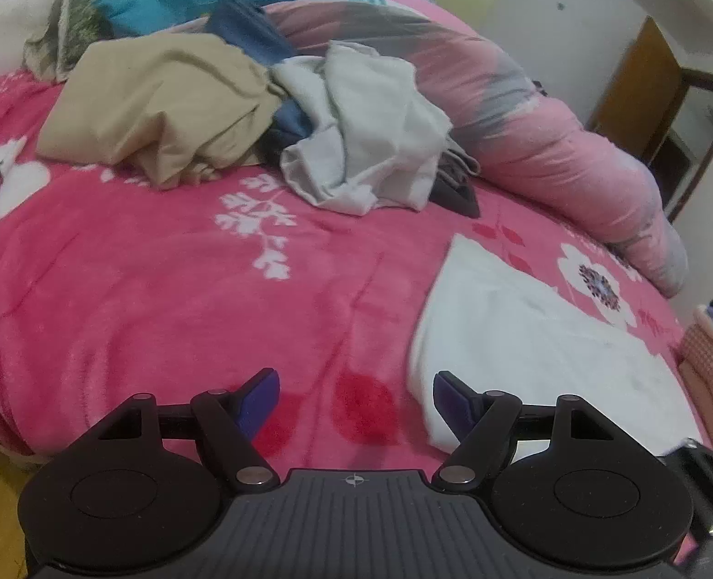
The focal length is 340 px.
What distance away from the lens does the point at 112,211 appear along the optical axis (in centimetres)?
21.2

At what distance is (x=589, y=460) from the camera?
54 millimetres

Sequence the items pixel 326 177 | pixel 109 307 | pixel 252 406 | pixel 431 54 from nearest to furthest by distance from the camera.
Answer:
pixel 252 406 < pixel 109 307 < pixel 326 177 < pixel 431 54

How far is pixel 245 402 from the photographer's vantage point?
10.3 cm

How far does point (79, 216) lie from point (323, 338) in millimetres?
211

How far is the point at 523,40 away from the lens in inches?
67.21

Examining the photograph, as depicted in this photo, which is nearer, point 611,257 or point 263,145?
point 263,145

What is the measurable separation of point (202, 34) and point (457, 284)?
407mm

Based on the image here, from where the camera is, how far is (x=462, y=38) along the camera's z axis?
0.426 meters

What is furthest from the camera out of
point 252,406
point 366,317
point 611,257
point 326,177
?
point 611,257

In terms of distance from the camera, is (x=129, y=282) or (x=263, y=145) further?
(x=263, y=145)

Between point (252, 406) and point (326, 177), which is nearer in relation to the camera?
point (252, 406)

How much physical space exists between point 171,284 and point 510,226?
0.517 meters

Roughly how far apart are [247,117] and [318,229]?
0.152 metres

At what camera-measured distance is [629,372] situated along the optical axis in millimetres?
309

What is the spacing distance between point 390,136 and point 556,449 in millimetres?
334

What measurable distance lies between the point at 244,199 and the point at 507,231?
0.406m

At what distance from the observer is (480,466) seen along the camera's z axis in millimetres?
61

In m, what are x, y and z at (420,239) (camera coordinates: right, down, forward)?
(0.070, -0.054, 0.364)

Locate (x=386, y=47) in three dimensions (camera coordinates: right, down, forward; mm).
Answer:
(46, -364, 420)

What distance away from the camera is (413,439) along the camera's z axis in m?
0.182

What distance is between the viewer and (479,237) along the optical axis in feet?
1.465

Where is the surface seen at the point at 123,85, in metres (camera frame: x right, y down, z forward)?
(-0.225, -0.199, 0.230)
